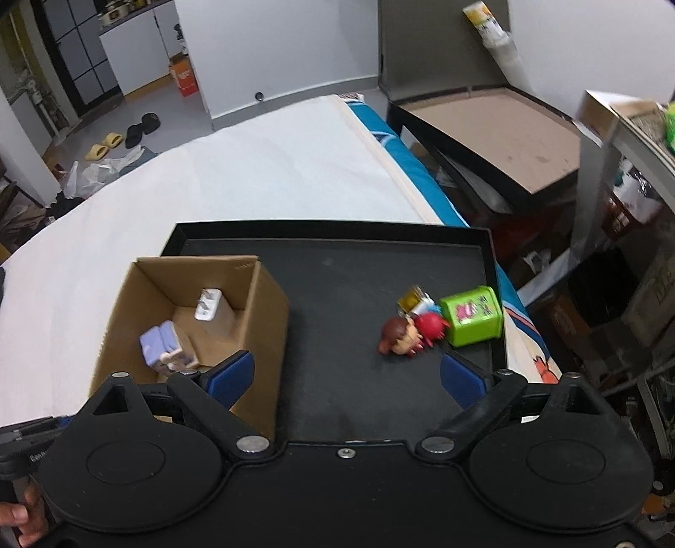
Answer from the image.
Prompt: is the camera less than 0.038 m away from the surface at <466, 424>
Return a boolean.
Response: False

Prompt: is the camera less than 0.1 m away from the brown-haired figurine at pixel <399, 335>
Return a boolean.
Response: False

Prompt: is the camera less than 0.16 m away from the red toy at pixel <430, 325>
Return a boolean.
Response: False

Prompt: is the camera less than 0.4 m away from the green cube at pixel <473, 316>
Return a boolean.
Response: True

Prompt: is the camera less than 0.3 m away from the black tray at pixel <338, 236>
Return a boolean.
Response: False

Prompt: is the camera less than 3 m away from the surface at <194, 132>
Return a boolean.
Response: True

